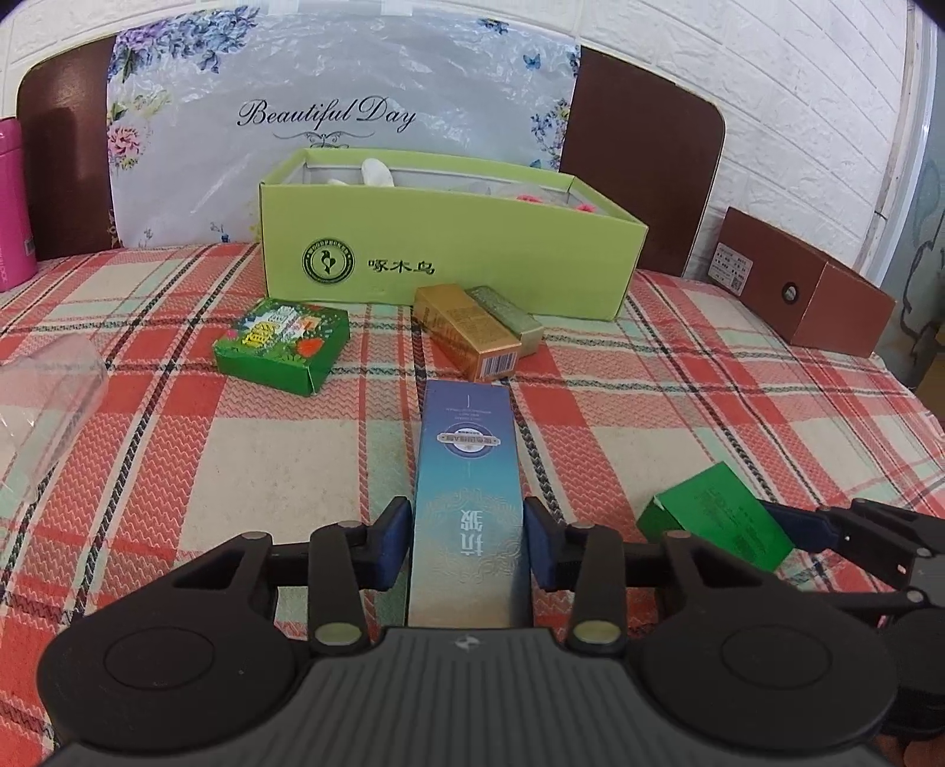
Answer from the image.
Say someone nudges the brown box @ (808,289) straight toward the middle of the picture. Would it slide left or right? left
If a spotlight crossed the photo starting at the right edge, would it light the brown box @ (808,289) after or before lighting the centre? before
